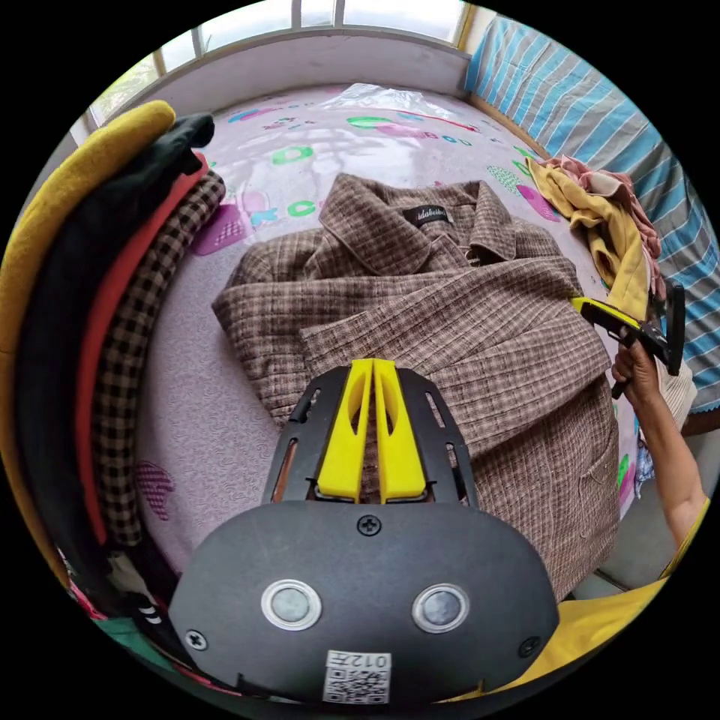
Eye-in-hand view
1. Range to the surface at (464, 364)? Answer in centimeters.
~16.8 cm
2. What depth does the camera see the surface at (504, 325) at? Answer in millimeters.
~175 mm
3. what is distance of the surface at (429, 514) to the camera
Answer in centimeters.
~4.9 cm
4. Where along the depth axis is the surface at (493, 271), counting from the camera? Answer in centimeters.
~18.6 cm
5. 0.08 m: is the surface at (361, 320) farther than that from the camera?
yep
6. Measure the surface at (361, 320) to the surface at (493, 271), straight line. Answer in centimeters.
~15.5 cm
